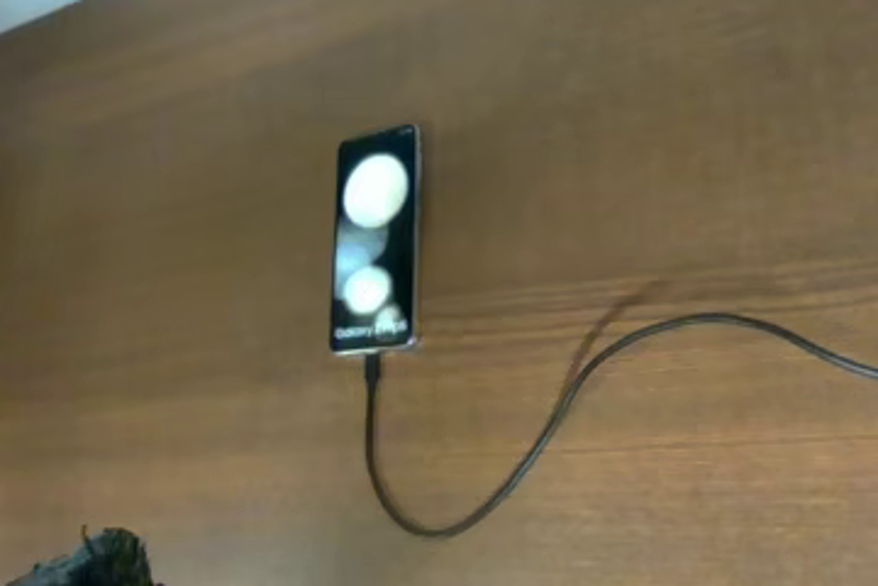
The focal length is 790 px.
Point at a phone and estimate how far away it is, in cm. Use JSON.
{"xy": [376, 159], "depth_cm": 58.8}
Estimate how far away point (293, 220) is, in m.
0.615
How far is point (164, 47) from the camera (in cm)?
74.0
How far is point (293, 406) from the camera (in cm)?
57.2
